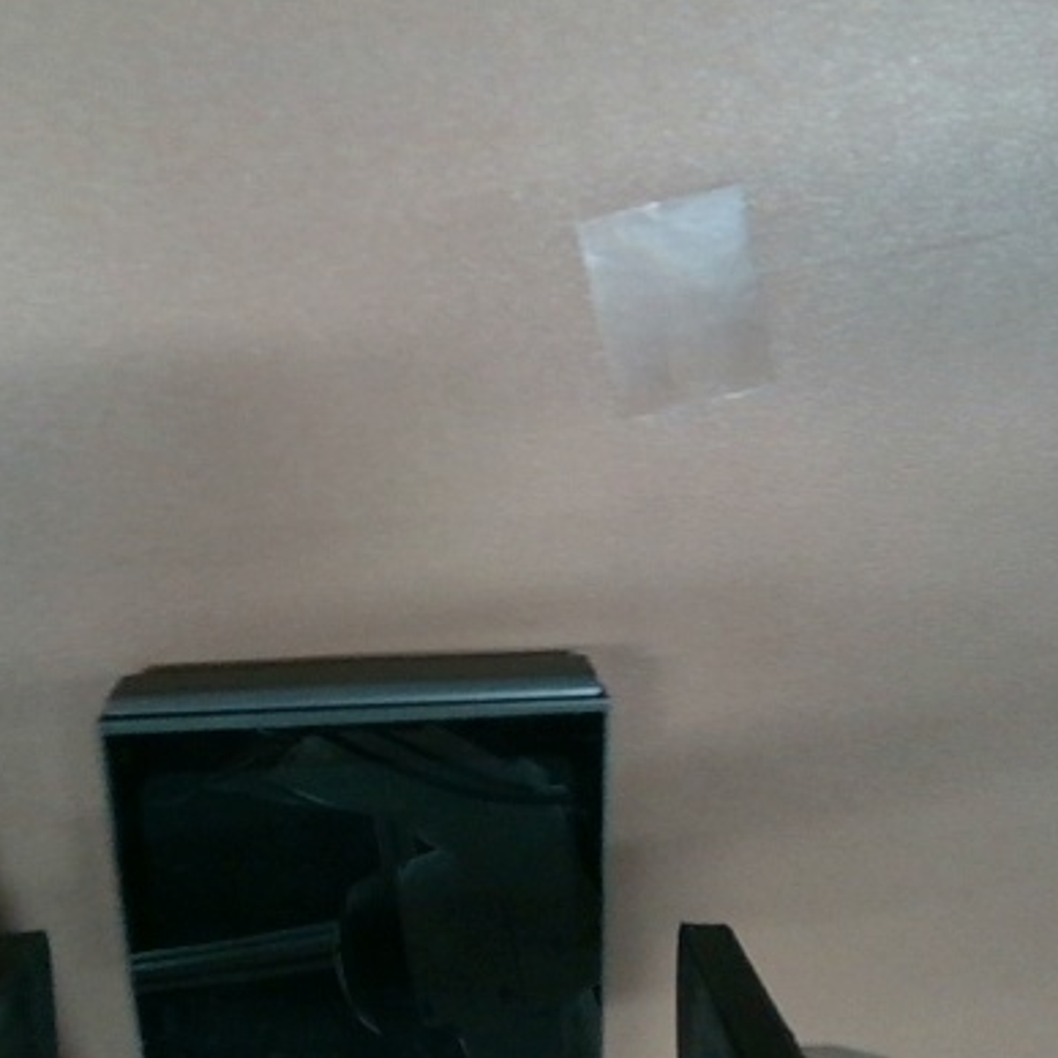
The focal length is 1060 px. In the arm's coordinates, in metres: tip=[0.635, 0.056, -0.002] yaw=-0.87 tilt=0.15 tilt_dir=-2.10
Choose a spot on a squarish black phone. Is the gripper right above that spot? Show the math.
Squarish black phone: pixel (355, 914)
Where the gripper would land: (370, 948)
Gap right in the picture: about -0.002 m
Gap up in the picture: about 0.011 m
Picture right, in the arm's axes = (cos(yaw), sin(yaw)) = (cos(-0.87), sin(-0.87)) = (0.645, -0.764)
Picture up, in the arm's axes = (-sin(yaw), cos(yaw)) = (0.764, 0.645)
Move = gap right * picture right + gap up * picture up = -0.002 * (0.645, -0.764) + 0.011 * (0.764, 0.645) = (0.007, 0.009) m
Target = tip + move = (0.635, 0.056) + (0.007, 0.009) = (0.642, 0.065) m
Distance to move = sqrt(0.007^2 + 0.009^2) = 0.011 m
Lined up (within 0.02 m)? 0.011 < 0.02, so yes
